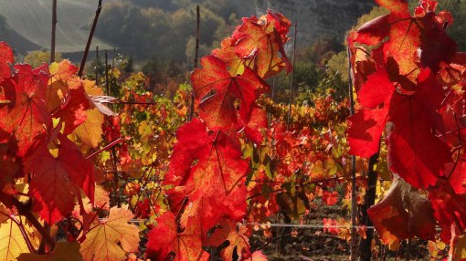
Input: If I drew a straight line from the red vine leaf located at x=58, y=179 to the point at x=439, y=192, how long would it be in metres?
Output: roughly 0.67 m
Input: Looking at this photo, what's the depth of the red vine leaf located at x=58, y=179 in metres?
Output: Around 1.44 m.
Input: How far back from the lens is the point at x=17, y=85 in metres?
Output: 1.57 m from the camera.
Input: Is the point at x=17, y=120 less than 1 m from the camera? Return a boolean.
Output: false
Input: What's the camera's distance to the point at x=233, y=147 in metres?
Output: Somewhere near 1.65 m.
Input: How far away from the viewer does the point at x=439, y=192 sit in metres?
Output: It's about 1.64 m away.
